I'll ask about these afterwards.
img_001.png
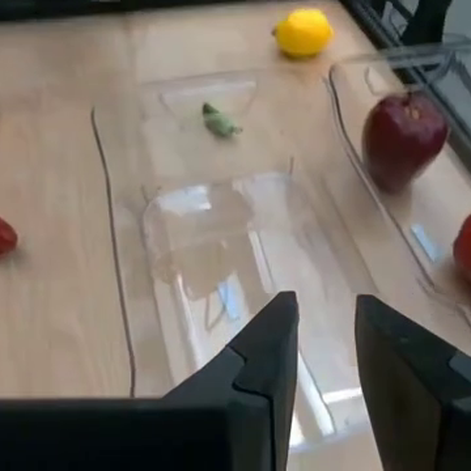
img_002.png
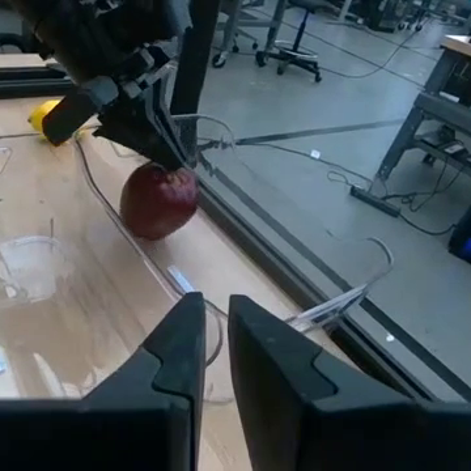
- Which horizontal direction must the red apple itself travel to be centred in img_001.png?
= left
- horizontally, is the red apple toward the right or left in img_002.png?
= left
